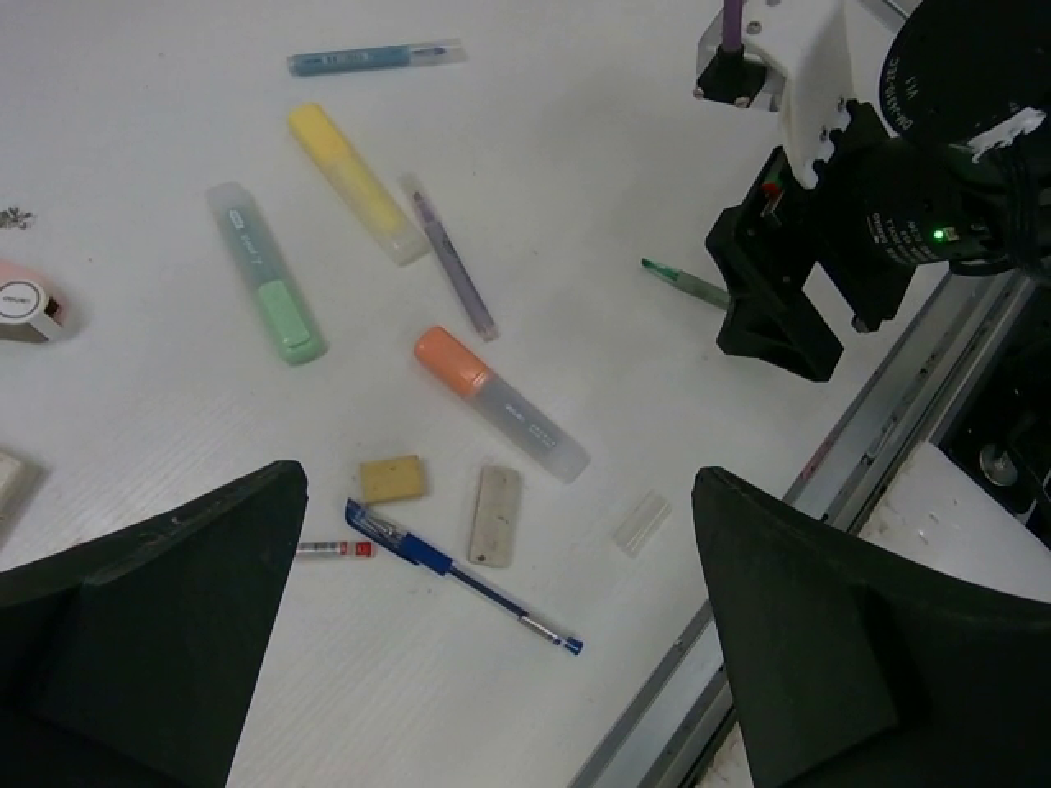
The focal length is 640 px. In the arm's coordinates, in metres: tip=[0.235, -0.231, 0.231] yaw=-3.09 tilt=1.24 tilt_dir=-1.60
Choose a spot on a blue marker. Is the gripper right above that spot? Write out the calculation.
Blue marker: pixel (432, 53)
Where the gripper would land: (429, 566)
Error right in the picture ≈ -0.016 m
Error up in the picture ≈ 0.345 m
Picture right, in the arm's axes = (cos(yaw), sin(yaw)) = (cos(-3.09), sin(-3.09)) = (-0.999, -0.052)
Picture up, in the arm's axes = (-sin(yaw), cos(yaw)) = (0.052, -0.999)
Move = error right × picture right + error up × picture up = -0.016 × (-0.999, -0.052) + 0.345 × (0.052, -0.999) = (0.034, -0.344) m
Target = tip + move = (0.235, -0.231) + (0.034, -0.344) = (0.269, -0.575) m
Distance to move = √(0.034² + (-0.344)²) = 0.346 m
Lined up (within 0.02 m)? 0.346 ≥ 0.02, so no
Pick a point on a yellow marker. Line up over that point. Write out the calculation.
Yellow marker: pixel (330, 148)
Where the gripper would land: (429, 566)
Error right in the picture ≈ -0.073 m
Error up in the picture ≈ 0.245 m
Picture right, in the arm's axes = (cos(yaw), sin(yaw)) = (cos(-3.09), sin(-3.09)) = (-0.999, -0.052)
Picture up, in the arm's axes = (-sin(yaw), cos(yaw)) = (0.052, -0.999)
Move = error right × picture right + error up × picture up = -0.073 × (-0.999, -0.052) + 0.245 × (0.052, -0.999) = (0.086, -0.241) m
Target = tip + move = (0.235, -0.231) + (0.086, -0.241) = (0.321, -0.472) m
Distance to move = √(0.086² + (-0.241)²) = 0.256 m
Lined up before moving (within 0.02 m)? 0.256 ≥ 0.02, so no
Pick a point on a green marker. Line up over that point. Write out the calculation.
Green marker: pixel (242, 225)
Where the gripper would land: (429, 566)
Error right in the picture ≈ -0.118 m
Error up in the picture ≈ 0.188 m
Picture right, in the arm's axes = (cos(yaw), sin(yaw)) = (cos(-3.09), sin(-3.09)) = (-0.999, -0.052)
Picture up, in the arm's axes = (-sin(yaw), cos(yaw)) = (0.052, -0.999)
Move = error right × picture right + error up × picture up = -0.118 × (-0.999, -0.052) + 0.188 × (0.052, -0.999) = (0.128, -0.182) m
Target = tip + move = (0.235, -0.231) + (0.128, -0.182) = (0.363, -0.413) m
Distance to move = √(0.128² + (-0.182)²) = 0.223 m
Lined up before moving (within 0.02 m)? 0.223 ≥ 0.02, so no
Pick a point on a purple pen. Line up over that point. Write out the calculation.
Purple pen: pixel (439, 238)
Where the gripper would land: (429, 566)
Error right in the picture ≈ -0.005 m
Error up in the picture ≈ 0.196 m
Picture right, in the arm's axes = (cos(yaw), sin(yaw)) = (cos(-3.09), sin(-3.09)) = (-0.999, -0.052)
Picture up, in the arm's axes = (-sin(yaw), cos(yaw)) = (0.052, -0.999)
Move = error right × picture right + error up × picture up = -0.005 × (-0.999, -0.052) + 0.196 × (0.052, -0.999) = (0.015, -0.196) m
Target = tip + move = (0.235, -0.231) + (0.015, -0.196) = (0.250, -0.427) m
Distance to move = √(0.015² + (-0.196)²) = 0.197 m
Lined up before moving (within 0.02 m)? 0.197 ≥ 0.02, so no
